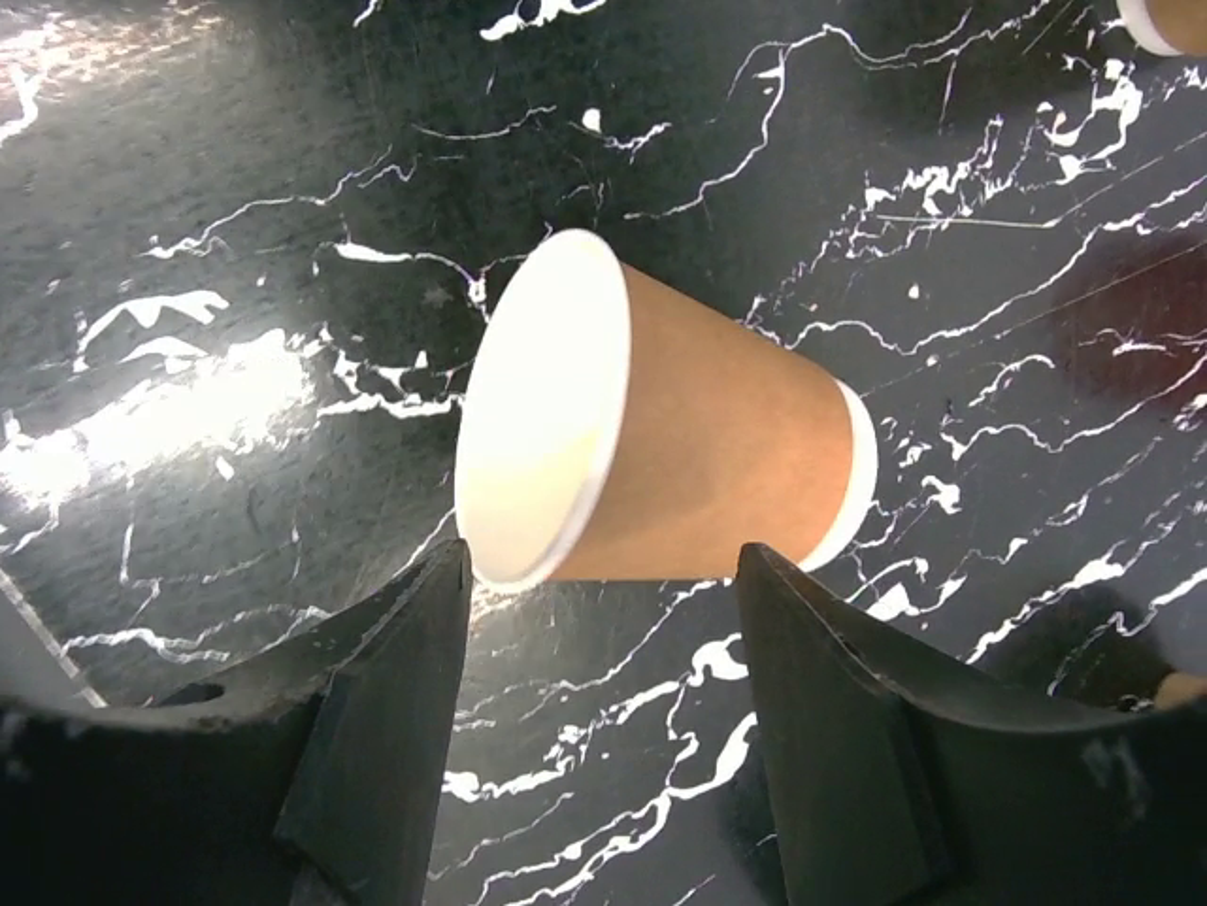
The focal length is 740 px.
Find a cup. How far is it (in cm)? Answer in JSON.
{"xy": [644, 438], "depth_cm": 14.7}
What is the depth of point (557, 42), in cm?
20.0
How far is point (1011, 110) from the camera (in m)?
0.25
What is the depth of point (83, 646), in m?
0.21
